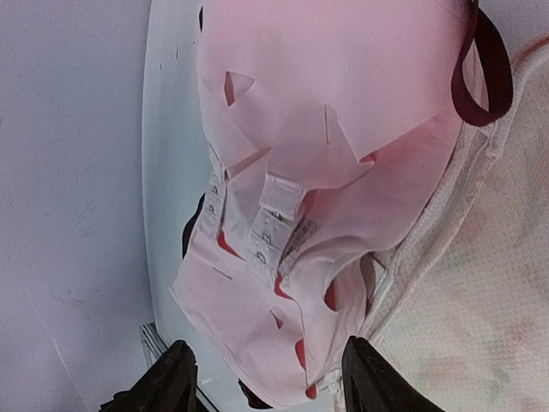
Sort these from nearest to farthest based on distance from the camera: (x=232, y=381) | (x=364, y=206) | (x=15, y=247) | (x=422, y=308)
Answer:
(x=364, y=206) → (x=422, y=308) → (x=232, y=381) → (x=15, y=247)

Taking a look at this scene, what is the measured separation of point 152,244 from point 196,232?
0.337 meters

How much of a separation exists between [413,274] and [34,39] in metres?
0.576

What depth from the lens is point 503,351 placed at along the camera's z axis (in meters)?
0.100

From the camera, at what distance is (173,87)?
1.140ft

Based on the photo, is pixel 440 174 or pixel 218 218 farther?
pixel 218 218

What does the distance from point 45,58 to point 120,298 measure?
460 millimetres

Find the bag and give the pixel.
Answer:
(489, 326)

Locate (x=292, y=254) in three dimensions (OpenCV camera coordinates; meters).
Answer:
(0.009, 0.019, 0.118)

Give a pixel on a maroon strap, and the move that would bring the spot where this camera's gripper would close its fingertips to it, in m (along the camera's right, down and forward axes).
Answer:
[491,69], offset (0.075, -0.098, -0.021)

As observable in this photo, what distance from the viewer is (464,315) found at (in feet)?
0.386

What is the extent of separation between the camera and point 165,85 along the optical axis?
37.3cm

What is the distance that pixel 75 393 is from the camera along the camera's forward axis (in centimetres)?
46.9

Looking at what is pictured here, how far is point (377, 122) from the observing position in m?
0.092

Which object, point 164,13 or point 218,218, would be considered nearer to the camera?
point 218,218

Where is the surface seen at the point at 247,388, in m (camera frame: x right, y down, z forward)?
(-0.016, 0.135, 0.192)

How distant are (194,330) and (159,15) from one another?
1.597 ft

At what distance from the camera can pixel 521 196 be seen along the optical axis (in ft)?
0.310

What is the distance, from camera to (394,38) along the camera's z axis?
0.080 meters
